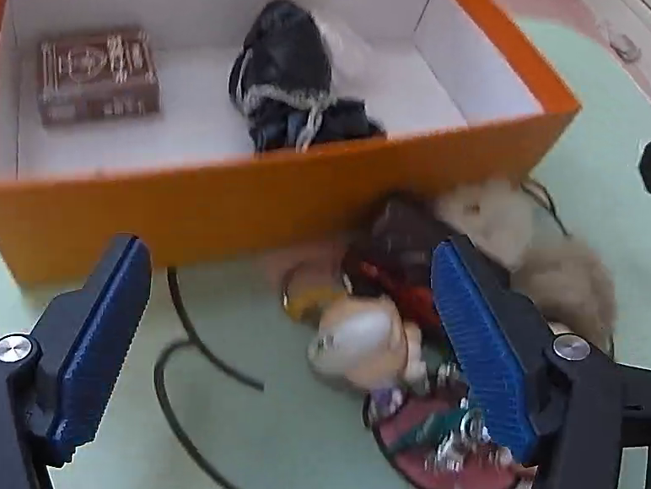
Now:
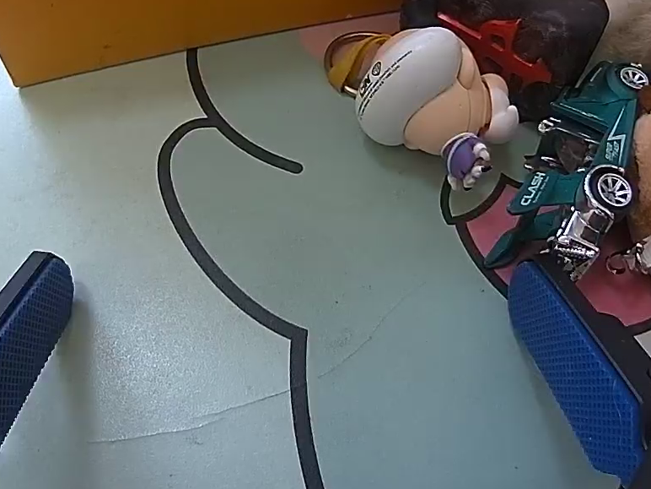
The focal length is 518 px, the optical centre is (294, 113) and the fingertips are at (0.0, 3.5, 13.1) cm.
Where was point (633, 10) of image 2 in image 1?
[533, 258]
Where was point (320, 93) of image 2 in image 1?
[278, 322]
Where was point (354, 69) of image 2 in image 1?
[308, 312]
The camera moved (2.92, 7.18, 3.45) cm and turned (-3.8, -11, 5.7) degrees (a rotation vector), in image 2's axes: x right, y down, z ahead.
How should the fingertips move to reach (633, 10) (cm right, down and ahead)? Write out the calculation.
In image 1: (533, 258)
Lens distortion: too large to triangulate
Estimated depth: about 13.7 cm
Right of the camera: about 10.8 cm
Down from the camera: about -3.3 cm
From the fingertips = (right, down, depth) - fingertips = (10.8, -3.3, 13.7) - (0.0, 3.5, 13.1) = (10.8, -6.8, 0.6) cm
Is that point where the fingertips would close? no
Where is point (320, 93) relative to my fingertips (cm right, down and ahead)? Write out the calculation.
In image 1: (278, 322)
Lens distortion: too large to triangulate
Estimated depth: about 15.6 cm
Right of the camera = (x - centre x) * depth / focal length = (320 - 294) * 15.6 / 518 = 0.8 cm
Down from the camera = (y - centre y) * depth / focal length = (93 - 113) * 15.6 / 518 = -0.6 cm
From the fingertips = (right, down, depth) - fingertips = (0.8, -0.6, 15.6) - (0.0, 3.5, 13.1) = (0.8, -4.1, 2.5) cm
Is that point where the fingertips would close? no
